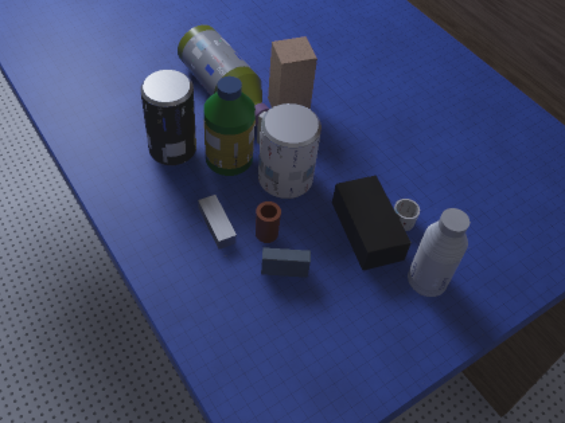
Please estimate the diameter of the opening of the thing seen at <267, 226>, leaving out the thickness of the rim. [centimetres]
2 centimetres.
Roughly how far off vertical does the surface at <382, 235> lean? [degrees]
90 deg.
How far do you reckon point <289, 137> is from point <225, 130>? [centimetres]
9 centimetres.
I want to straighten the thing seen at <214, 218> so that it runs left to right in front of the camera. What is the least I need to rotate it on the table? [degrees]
64 deg.
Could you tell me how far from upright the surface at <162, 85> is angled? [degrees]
90 deg.
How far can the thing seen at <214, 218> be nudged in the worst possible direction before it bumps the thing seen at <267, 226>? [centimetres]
3 centimetres.
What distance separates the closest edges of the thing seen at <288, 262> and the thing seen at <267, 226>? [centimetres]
3 centimetres.
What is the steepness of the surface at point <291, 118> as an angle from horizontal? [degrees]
0 deg.
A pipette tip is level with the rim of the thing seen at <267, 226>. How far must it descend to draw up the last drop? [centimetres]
4 centimetres.
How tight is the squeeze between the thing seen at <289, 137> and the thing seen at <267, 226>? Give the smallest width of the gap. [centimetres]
4 centimetres.
